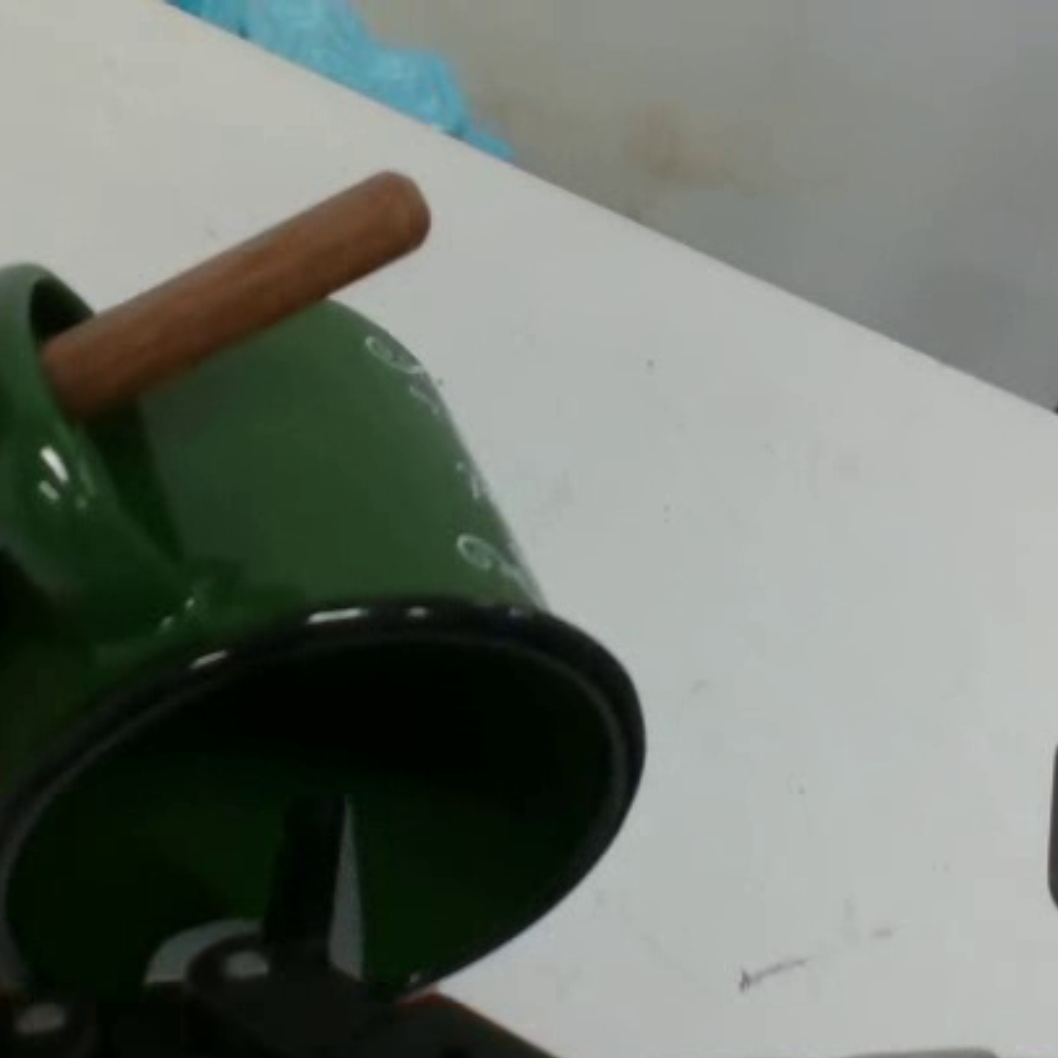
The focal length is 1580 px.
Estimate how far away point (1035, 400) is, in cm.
110.1
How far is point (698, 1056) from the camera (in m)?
0.430
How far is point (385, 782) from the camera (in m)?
0.249
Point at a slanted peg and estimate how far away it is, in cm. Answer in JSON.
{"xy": [249, 275], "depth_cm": 16.9}
